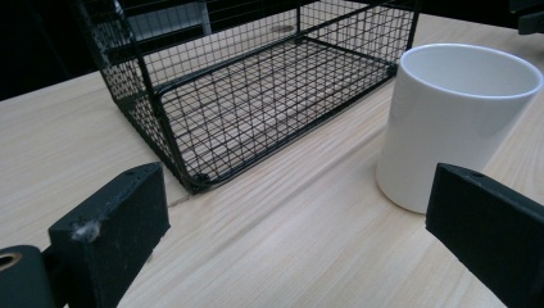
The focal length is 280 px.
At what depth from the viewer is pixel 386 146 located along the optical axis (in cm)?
19.9

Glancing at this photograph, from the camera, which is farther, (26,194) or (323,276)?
(26,194)

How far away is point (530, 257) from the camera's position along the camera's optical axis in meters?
0.062

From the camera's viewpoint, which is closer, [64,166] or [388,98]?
[64,166]

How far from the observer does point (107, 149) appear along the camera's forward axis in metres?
0.283

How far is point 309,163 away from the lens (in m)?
0.253

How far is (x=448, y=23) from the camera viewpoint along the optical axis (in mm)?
522

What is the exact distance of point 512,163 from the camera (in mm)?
240

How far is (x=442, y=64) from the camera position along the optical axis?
192mm

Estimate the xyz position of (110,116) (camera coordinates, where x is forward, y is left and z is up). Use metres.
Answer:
(0.333, 0.194, 0.046)

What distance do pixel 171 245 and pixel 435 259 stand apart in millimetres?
177

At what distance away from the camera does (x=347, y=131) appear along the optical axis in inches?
11.29

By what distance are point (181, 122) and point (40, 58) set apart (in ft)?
5.411

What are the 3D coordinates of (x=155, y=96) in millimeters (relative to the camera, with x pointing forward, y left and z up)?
(164, 68, 34)

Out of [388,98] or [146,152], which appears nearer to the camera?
[146,152]

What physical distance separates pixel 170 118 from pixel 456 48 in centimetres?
27.7

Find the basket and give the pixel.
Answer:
(257, 96)

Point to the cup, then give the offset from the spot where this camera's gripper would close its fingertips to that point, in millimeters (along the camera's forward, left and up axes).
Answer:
(454, 122), offset (34, -88, 24)

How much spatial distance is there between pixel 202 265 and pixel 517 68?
0.230 metres
